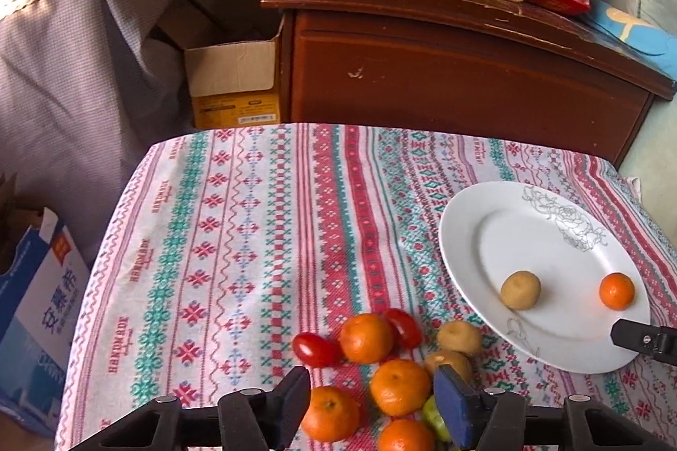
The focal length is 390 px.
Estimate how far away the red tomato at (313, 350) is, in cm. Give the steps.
True size ≈ 3.1 cm
Opposite edges: (292, 341), (339, 361)
Size in pixels = √((339 − 292)² + (361 − 341)²) = 51 px
Depth = focal length × true size / size in pixels = 390 × 3.1 / 51 = 23.7 cm
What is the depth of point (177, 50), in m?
0.408
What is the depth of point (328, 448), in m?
0.199
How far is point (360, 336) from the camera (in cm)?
22.0
